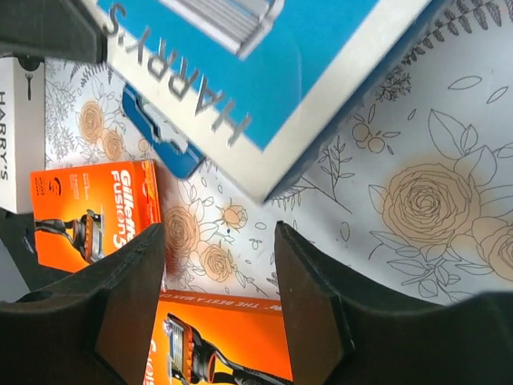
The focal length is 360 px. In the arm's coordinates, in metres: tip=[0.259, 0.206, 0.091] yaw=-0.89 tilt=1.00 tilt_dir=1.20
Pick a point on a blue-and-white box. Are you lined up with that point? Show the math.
Blue-and-white box: pixel (250, 54)
Going straight down, the gripper lands at: (303, 212)
Error right in the image ≈ 0.028 m (as if seen from straight overhead; perspective puts the point's pixel left of the landing spot)
Error up in the image ≈ 0.063 m
Image right, in the arm's axes = (cos(yaw), sin(yaw)) = (cos(-0.89), sin(-0.89)) = (0.629, -0.777)
Image up, in the arm's axes = (-sin(yaw), cos(yaw)) = (0.777, 0.629)
Move = error right × image right + error up × image up = 0.028 × (0.629, -0.777) + 0.063 × (0.777, 0.629) = (0.067, 0.018) m
Target = tip + move = (0.259, 0.206) + (0.067, 0.018) = (0.326, 0.224) m
Distance to move = √(0.067² + 0.018²) = 0.069 m
Lined up (within 0.02 m)? 0.069 ≥ 0.02, so no
